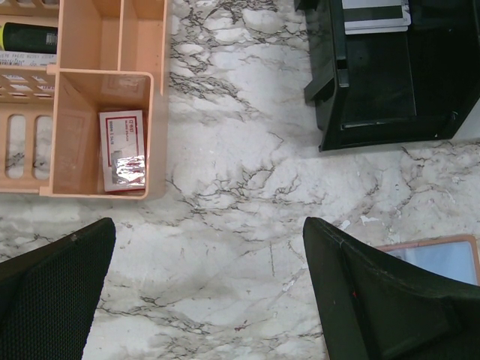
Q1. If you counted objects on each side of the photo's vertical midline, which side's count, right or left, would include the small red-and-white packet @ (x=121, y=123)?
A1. Left

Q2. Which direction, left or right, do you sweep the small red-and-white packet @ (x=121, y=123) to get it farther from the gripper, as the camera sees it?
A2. Left

